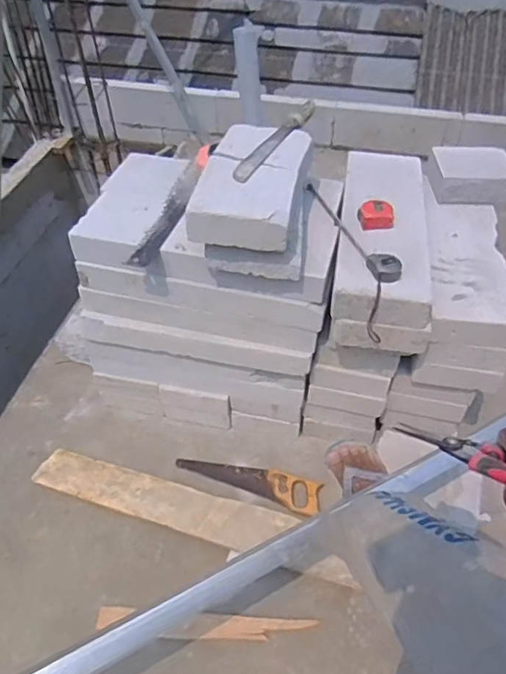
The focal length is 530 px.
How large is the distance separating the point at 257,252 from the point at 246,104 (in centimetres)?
161.6

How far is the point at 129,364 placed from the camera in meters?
1.506

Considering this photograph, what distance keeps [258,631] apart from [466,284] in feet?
3.061

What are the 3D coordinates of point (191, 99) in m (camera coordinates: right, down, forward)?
(-0.316, -1.214, 2.725)

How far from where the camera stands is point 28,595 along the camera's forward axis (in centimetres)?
128.2

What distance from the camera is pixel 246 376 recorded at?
4.737 ft

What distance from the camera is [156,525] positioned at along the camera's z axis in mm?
1366

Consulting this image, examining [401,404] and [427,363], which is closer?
[427,363]

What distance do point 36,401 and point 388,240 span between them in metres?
1.182

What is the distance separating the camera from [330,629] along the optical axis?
4.002 feet

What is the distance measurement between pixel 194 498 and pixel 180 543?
0.114 m

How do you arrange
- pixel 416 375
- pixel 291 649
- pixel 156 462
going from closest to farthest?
1. pixel 291 649
2. pixel 416 375
3. pixel 156 462

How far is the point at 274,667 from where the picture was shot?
46.37 inches

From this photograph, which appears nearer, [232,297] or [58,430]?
[232,297]

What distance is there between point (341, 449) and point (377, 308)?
31.6 cm

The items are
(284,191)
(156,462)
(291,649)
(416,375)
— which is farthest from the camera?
(156,462)

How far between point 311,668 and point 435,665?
0.769 meters

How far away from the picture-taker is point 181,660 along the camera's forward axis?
118.1 centimetres

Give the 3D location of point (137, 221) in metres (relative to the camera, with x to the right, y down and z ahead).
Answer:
(-0.276, -0.275, 1.272)

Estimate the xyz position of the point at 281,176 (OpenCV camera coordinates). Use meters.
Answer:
(0.060, -0.341, 1.130)

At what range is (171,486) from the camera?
1413mm

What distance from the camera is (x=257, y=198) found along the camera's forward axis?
1.060 metres

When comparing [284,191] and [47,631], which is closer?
[284,191]
